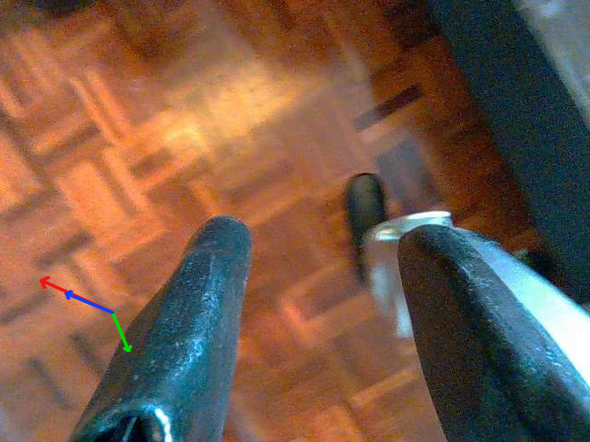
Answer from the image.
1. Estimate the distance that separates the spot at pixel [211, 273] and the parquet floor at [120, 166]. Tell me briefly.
I'd say 0.652 metres.
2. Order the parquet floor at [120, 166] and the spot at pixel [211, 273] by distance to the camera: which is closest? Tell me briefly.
I'd say the spot at pixel [211, 273].
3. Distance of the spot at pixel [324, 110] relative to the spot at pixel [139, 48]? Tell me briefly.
That's roughly 0.326 metres.
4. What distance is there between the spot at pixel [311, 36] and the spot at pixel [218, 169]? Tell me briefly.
roughly 0.270 metres
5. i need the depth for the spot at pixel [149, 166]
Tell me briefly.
0.644 metres from the camera.
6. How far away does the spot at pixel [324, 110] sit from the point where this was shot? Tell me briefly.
Its depth is about 0.626 metres.
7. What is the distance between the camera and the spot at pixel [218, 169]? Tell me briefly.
I'd estimate 0.641 metres.
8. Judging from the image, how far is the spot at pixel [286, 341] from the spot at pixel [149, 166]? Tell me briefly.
That's roughly 0.398 metres.
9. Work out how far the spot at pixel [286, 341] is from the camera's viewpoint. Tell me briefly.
The spot at pixel [286, 341] sits about 0.687 metres away.
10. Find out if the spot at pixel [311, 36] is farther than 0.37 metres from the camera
yes
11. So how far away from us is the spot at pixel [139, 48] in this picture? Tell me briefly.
I'd say 0.619 metres.
